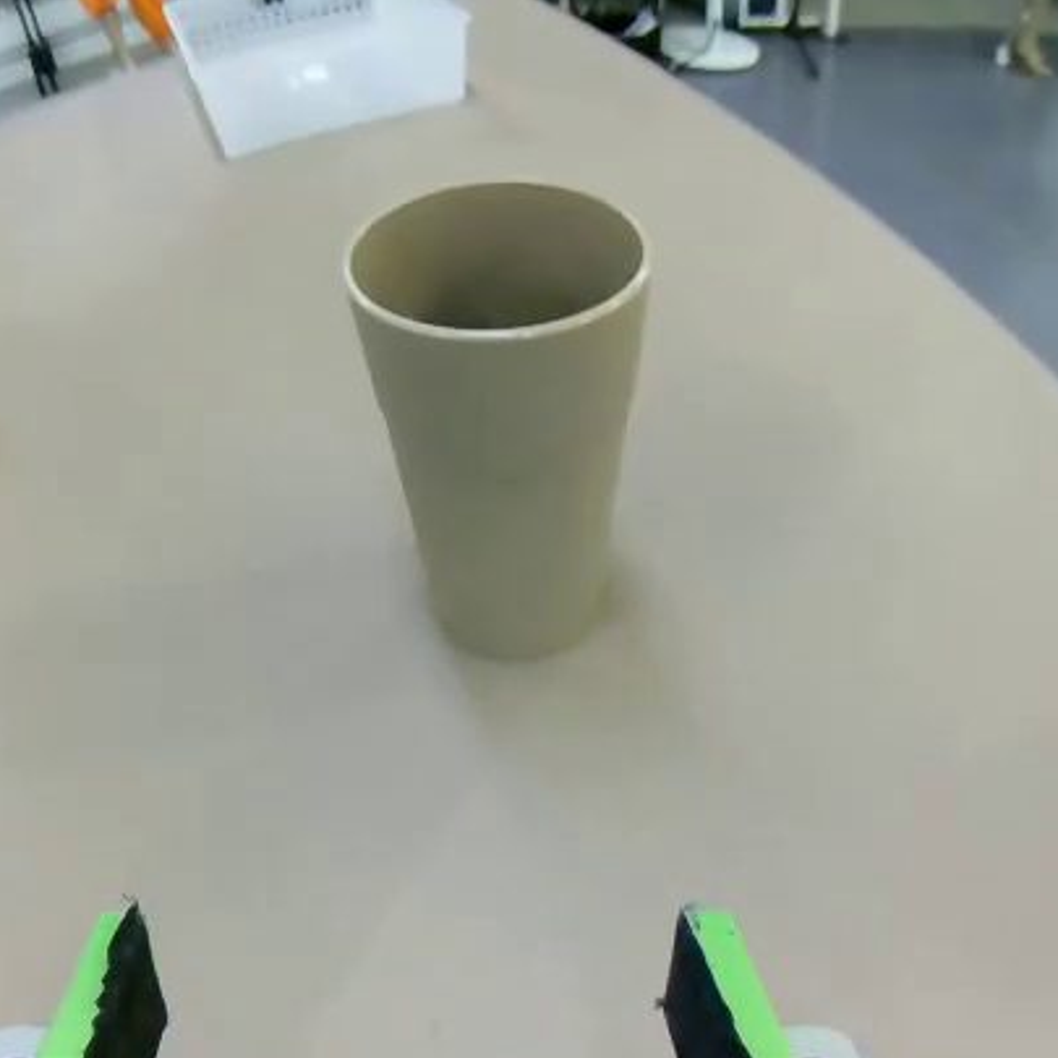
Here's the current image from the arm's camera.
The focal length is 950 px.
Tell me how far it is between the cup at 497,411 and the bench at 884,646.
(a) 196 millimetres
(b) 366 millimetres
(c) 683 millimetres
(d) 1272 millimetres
(a)

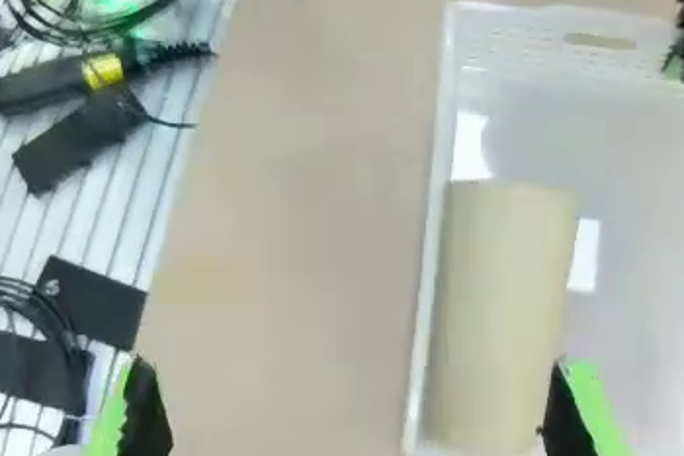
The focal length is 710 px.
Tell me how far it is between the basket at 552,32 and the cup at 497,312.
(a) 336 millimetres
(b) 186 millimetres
(b)

